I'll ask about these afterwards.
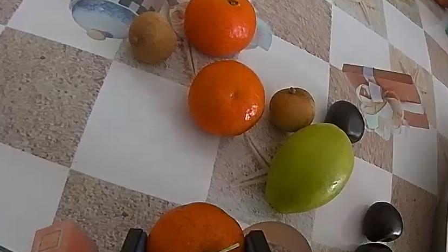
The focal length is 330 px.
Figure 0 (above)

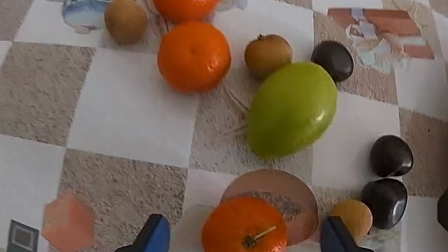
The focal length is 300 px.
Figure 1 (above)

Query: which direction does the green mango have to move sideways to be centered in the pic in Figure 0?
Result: Left.
